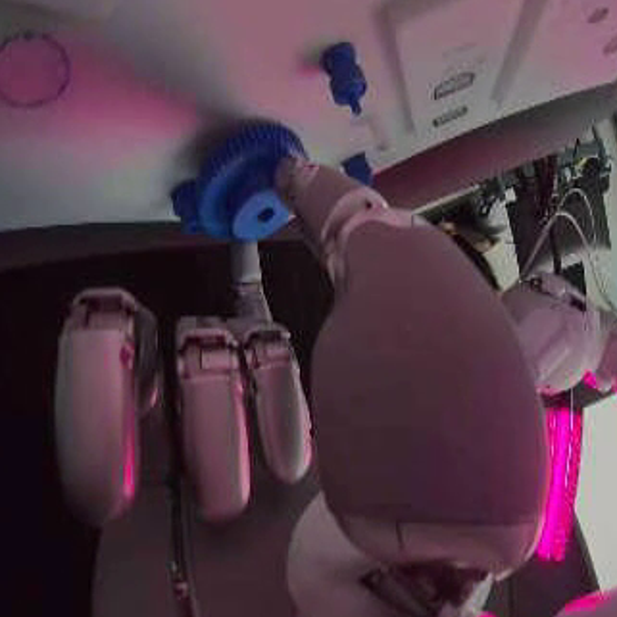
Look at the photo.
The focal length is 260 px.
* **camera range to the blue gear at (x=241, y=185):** 121 mm
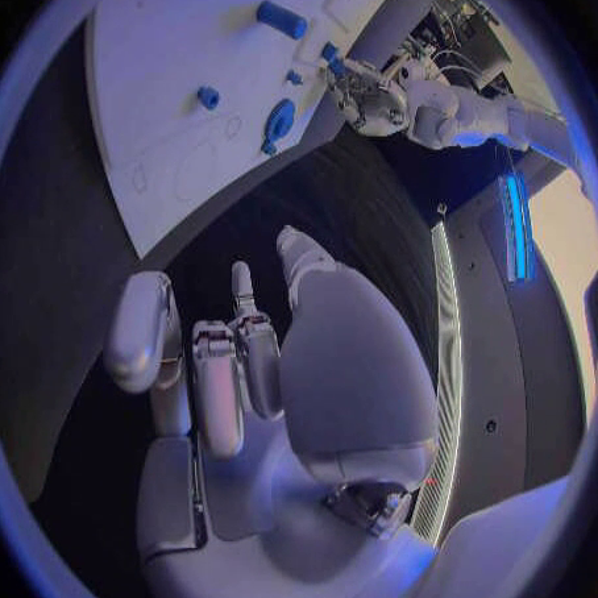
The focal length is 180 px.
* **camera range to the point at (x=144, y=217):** 128 mm
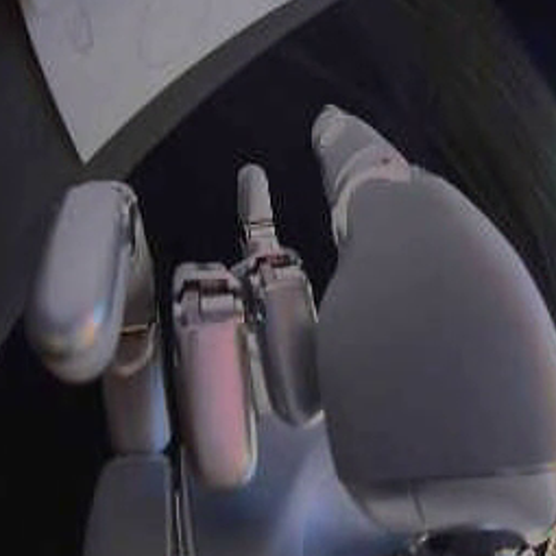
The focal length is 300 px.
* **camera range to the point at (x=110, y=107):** 174 mm
